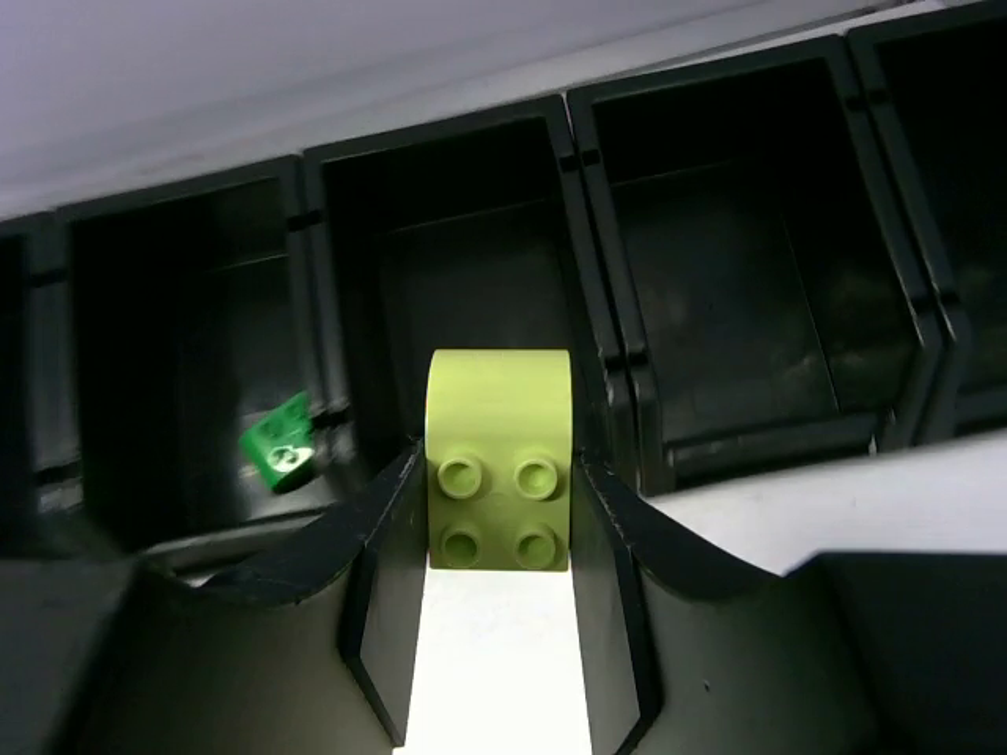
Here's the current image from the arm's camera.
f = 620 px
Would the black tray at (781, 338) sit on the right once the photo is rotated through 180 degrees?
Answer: no
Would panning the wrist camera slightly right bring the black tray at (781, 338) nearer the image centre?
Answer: yes
